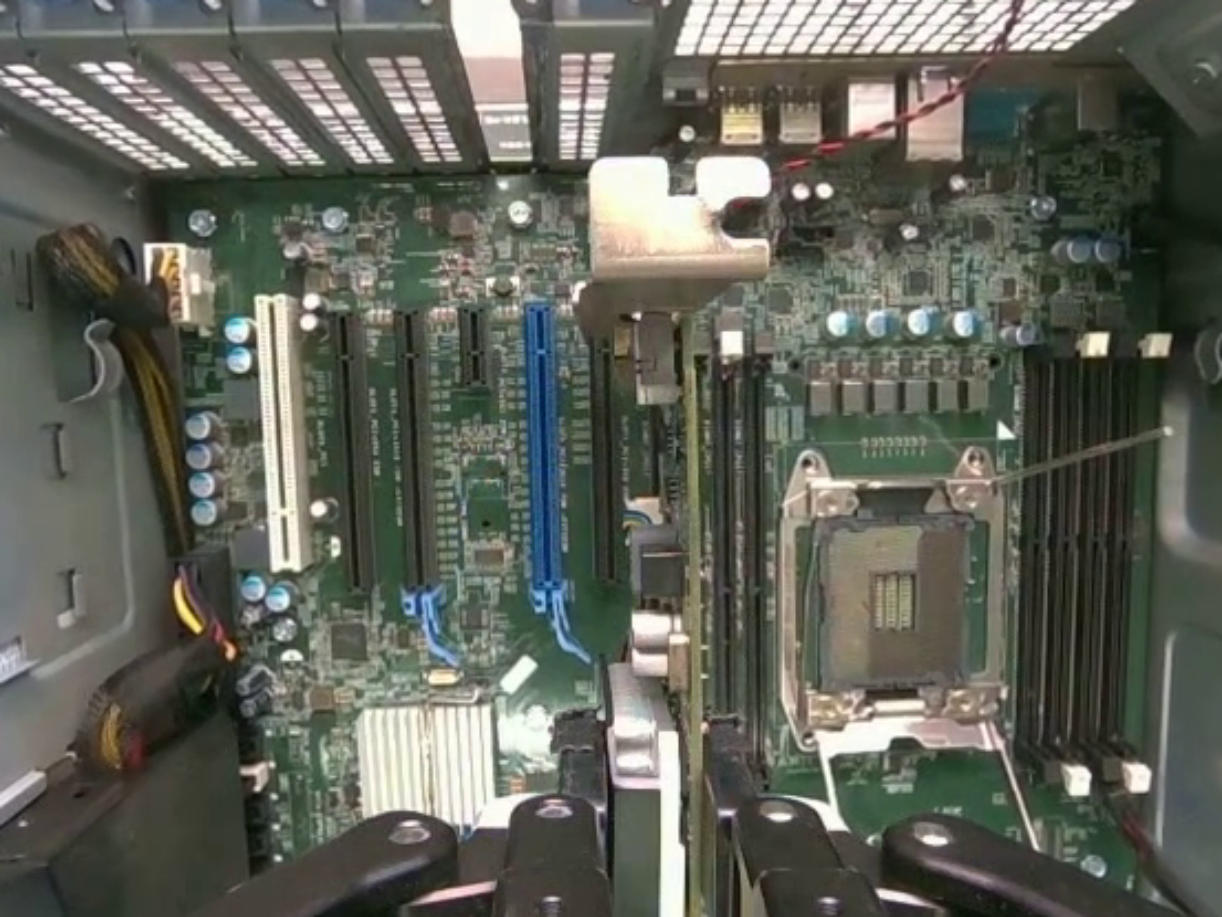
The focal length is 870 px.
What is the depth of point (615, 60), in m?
0.186
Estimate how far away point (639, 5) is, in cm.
16.8
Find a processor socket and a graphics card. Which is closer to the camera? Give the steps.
Processor socket: pixel (885, 597), depth ≈ 29.0 cm
Graphics card: pixel (650, 730), depth ≈ 13.9 cm
Depths: 13.9 < 29.0
Closer to the camera: graphics card
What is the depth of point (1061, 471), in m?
0.284
